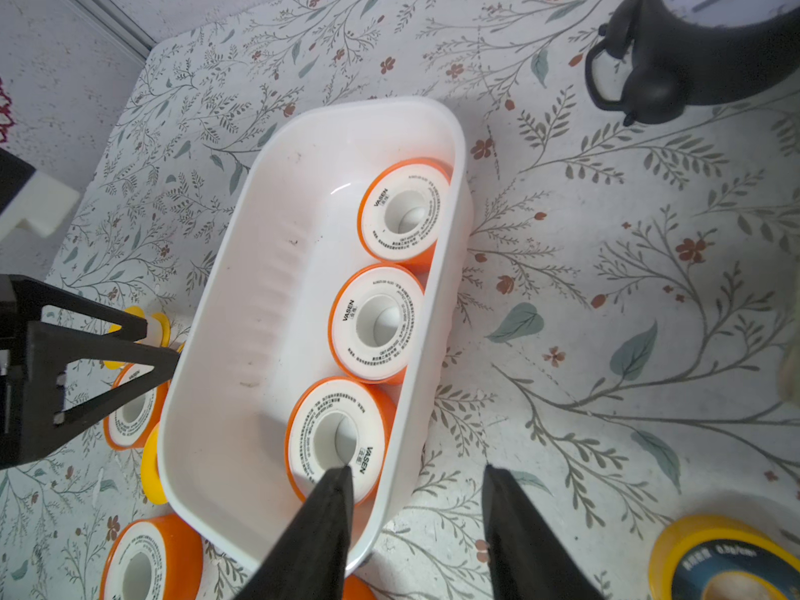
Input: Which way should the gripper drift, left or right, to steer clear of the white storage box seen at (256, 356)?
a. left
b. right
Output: b. right
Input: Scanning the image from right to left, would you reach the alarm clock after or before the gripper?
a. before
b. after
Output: a. before
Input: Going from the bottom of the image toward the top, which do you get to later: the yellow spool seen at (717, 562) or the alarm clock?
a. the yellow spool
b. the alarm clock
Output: b. the alarm clock
